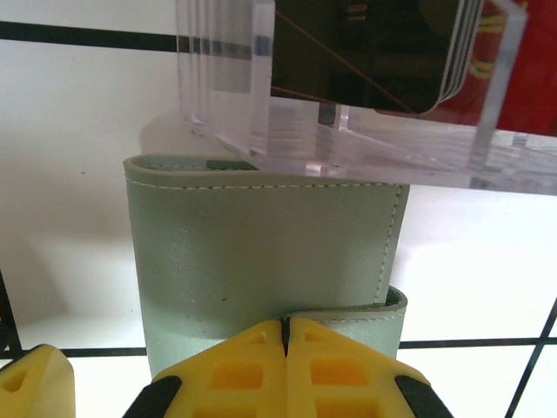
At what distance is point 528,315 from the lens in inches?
5.30

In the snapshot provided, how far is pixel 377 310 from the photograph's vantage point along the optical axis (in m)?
0.10

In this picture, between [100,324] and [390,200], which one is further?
[100,324]

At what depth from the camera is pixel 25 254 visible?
103 millimetres

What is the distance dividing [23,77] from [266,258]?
7.6cm

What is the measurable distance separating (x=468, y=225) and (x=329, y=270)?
0.06 metres

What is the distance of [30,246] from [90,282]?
2.0 centimetres

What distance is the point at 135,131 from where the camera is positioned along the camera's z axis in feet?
0.30

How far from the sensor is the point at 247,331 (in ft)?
0.27

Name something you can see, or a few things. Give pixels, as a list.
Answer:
- clear box [226,87]

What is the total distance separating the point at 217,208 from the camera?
0.272 ft

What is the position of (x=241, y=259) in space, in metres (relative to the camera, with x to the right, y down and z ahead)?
(-0.009, 0.012, 0.089)

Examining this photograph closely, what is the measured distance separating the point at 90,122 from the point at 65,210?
0.03m

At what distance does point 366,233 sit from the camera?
3.51 inches

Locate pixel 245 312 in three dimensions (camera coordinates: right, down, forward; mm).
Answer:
(-9, 28, 95)

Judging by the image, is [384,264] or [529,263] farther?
[529,263]

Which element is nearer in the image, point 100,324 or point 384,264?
point 384,264

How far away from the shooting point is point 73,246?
10.4cm
